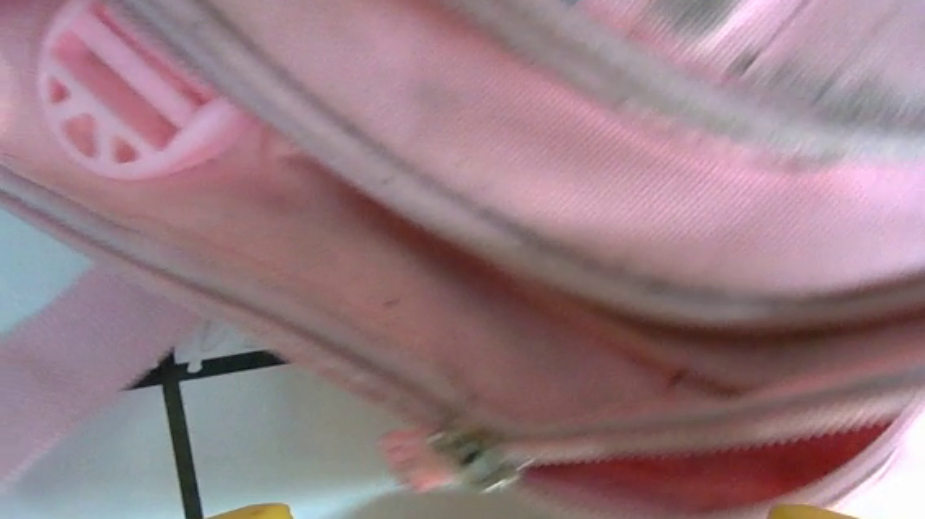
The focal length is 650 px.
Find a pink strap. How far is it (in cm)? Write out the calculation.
Position in the image: (67, 361)
Opposite edges: (29, 320), (101, 407)
Size in the image = √((101 − 29)² + (407 − 320)²) = 113 px
Physical size ≈ 2.5 cm
Depth = focal length × physical size ÷ size in the image = 650 × 2.5 ÷ 113 = 14.4 cm
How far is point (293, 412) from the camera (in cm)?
14.4
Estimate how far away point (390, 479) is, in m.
0.146
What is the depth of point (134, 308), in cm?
14.1
